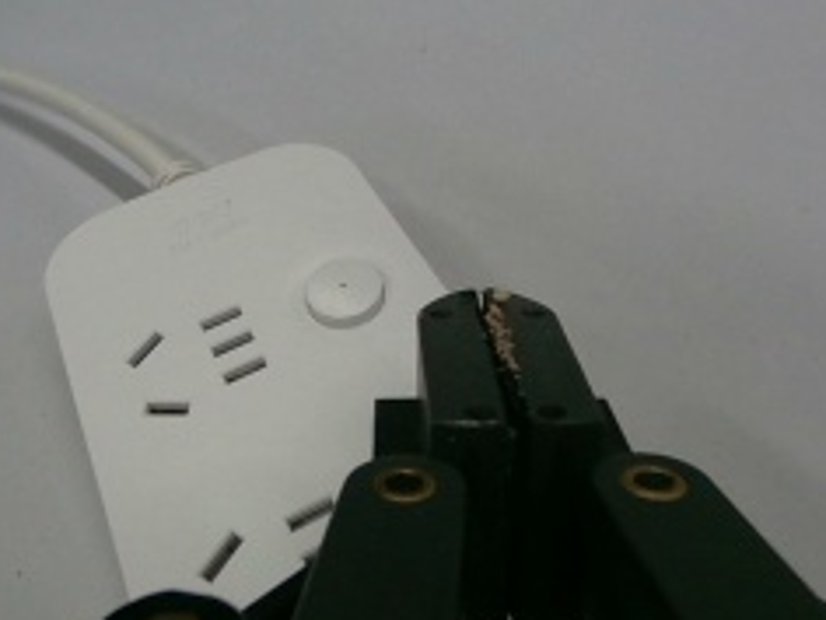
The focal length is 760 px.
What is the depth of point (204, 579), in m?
0.111
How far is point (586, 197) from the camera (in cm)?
19.5
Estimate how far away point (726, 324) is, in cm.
16.9
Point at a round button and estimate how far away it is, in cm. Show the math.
Position in the image: (348, 285)
Edges: (306, 294), (383, 294)
Size in the image = 383 - 306 = 77 px
Real size ≈ 1.4 cm
Distance from the camera = focal length × real size / size in the image = 760 × 1.4 / 77 = 13.8 cm
